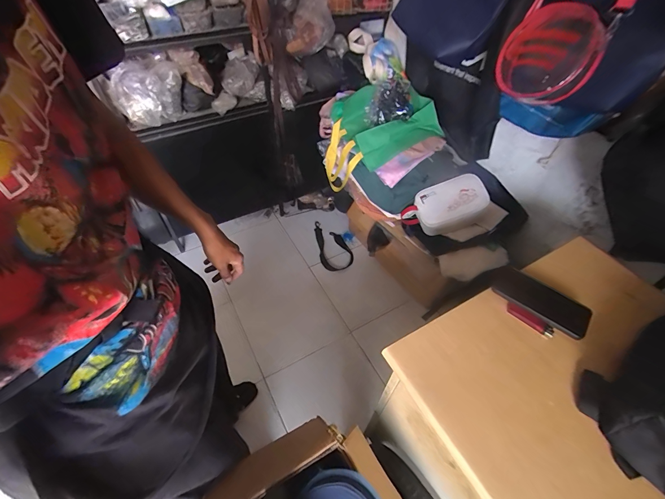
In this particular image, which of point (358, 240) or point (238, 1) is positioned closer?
point (238, 1)

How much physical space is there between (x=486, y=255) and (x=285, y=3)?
1120 millimetres

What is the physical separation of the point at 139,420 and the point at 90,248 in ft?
0.617

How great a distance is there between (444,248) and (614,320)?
2.107ft

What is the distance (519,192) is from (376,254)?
2.073 feet

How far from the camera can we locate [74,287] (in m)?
0.260

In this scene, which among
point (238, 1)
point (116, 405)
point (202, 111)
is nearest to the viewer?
point (116, 405)

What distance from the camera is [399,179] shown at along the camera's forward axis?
3.854ft

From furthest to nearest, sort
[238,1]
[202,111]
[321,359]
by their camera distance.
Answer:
1. [321,359]
2. [202,111]
3. [238,1]

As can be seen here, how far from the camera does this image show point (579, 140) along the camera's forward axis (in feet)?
2.708

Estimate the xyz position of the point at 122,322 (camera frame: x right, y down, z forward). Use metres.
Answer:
(-0.211, 0.073, 0.320)

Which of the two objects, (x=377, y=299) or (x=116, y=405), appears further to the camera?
(x=377, y=299)

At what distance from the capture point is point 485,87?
91.8cm

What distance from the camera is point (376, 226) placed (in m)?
1.410

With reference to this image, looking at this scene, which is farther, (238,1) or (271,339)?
(271,339)

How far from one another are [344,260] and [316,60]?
88.7 cm

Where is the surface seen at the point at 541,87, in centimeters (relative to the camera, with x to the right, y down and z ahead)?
(47.4, -36.7, 72.6)

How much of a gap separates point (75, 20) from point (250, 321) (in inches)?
54.58

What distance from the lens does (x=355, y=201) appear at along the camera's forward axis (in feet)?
4.599

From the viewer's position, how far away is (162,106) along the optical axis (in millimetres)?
1121

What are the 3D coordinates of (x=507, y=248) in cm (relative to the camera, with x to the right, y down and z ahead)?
(64.3, -0.3, 117.6)

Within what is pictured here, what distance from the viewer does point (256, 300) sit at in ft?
5.173

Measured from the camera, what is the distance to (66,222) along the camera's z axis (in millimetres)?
259
